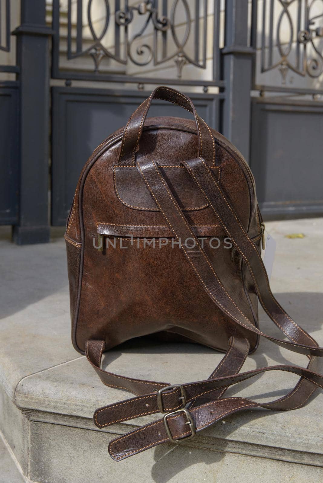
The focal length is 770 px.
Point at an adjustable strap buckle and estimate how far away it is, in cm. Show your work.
Pixel: (187, 422)
Opposite edges: (164, 421), (196, 429)
Size in the image = sqrt((196 - 164)**2 + (429 - 421)**2) = 33 px
Physical size ~ 4.3 cm
Depth = focal length * physical size / size in the image = 770 * 4.3 / 33 = 100.3 cm
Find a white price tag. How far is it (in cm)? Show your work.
Pixel: (269, 254)
Opposite edges: (269, 279), (270, 235)
Size in the image = sqrt((270 - 269)**2 + (279 - 235)**2) = 44 px
Physical size ~ 7.4 cm
Depth = focal length * physical size / size in the image = 770 * 7.4 / 44 = 129.5 cm
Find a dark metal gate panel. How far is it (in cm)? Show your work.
Pixel: (93, 127)
Opposite edges: (51, 158), (220, 95)
Size in the image = sqrt((220 - 51)**2 + (158 - 95)**2) = 180 px
Physical size ~ 52.4 cm
Depth = focal length * physical size / size in the image = 770 * 52.4 / 180 = 224.2 cm
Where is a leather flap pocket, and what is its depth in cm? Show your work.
Pixel: (174, 180)
Opposite edges: (115, 185), (218, 180)
Size in the image = sqrt((218 - 115)**2 + (185 - 180)**2) = 103 px
Physical size ~ 15.4 cm
Depth = focal length * physical size / size in the image = 770 * 15.4 / 103 = 115.1 cm
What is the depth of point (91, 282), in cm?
118.1
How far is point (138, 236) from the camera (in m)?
1.13
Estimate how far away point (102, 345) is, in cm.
118.7
